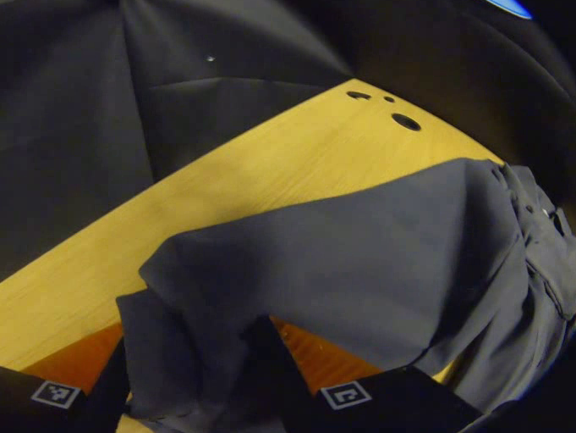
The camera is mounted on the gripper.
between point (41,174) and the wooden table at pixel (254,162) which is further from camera Point (41,174)
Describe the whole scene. A crumpled dark grey cloth lies across a yellowish wooden surface that has a few holes near its far corner. Two orange gripper fingers with black mounts reach in from the bottom, partly covered by the cloth. The background is dark, with a bit of bright blue at the top right.
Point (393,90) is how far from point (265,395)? 588 millimeters
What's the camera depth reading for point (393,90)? 481 millimeters
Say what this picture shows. A gripper with orange fingers is at a piece of dark grey cloth lying on a light wooden surface.
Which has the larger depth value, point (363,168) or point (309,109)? Point (309,109)
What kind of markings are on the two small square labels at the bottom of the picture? Black-and-white blocky patterns
